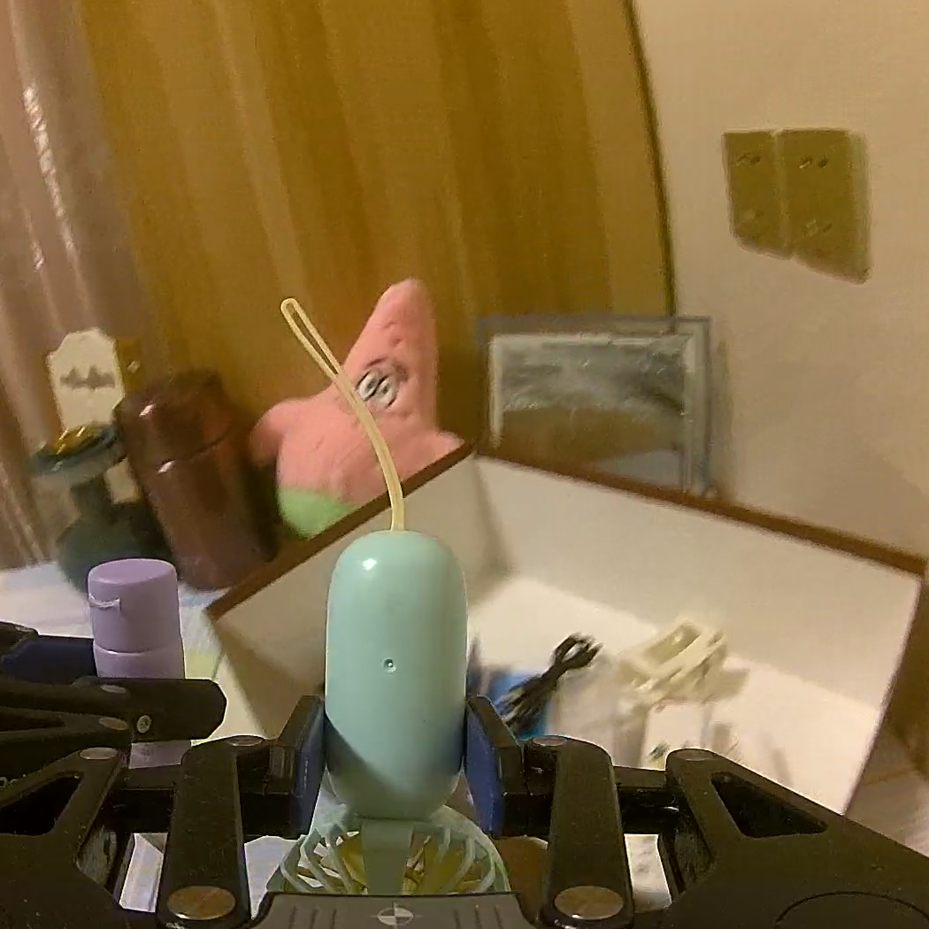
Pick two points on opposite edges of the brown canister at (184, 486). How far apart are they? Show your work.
Actual size ~ 10.0 cm
Opposite edges: (148, 500), (248, 462)
Size in the image = sqrt((248 - 148)**2 + (500 - 462)**2) = 107 px
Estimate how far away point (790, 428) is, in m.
0.42
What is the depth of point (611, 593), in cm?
46.7
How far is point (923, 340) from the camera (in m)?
0.25
